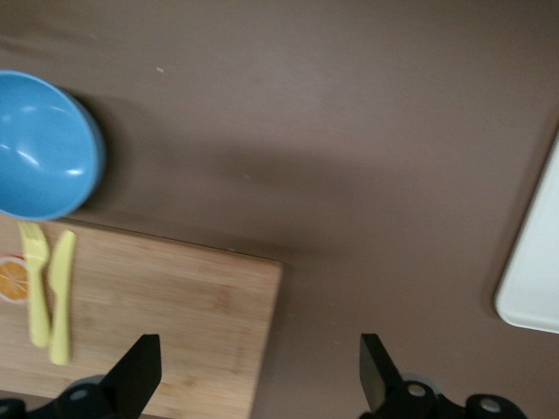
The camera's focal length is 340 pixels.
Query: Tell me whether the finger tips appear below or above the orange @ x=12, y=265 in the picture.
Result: Below
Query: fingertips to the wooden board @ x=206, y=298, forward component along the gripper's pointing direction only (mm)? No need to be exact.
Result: 218
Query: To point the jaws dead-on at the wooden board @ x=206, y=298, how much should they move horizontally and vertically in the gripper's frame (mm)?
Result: left by 76 / down by 55
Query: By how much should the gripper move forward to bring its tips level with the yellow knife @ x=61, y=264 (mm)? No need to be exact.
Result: 207
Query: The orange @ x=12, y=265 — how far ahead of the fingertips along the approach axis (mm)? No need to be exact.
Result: 209
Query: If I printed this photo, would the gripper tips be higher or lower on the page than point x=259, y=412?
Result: Higher
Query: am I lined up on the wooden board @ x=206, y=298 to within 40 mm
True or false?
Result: False
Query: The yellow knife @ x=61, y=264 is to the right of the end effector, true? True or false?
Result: False
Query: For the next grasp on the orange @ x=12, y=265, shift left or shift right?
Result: left
